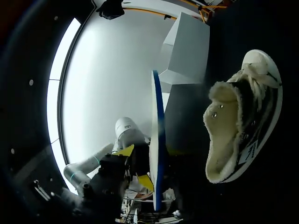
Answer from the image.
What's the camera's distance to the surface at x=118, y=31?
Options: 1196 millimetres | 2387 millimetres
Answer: 1196 millimetres
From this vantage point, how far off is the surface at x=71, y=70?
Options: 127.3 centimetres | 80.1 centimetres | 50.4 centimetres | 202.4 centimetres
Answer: 127.3 centimetres
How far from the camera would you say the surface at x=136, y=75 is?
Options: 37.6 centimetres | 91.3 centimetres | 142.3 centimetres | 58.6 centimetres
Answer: 142.3 centimetres
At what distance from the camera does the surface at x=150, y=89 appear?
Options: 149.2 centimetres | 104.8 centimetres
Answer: 149.2 centimetres
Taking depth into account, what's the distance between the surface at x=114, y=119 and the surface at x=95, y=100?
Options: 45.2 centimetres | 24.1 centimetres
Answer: 45.2 centimetres
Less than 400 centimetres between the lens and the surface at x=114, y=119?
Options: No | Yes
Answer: Yes
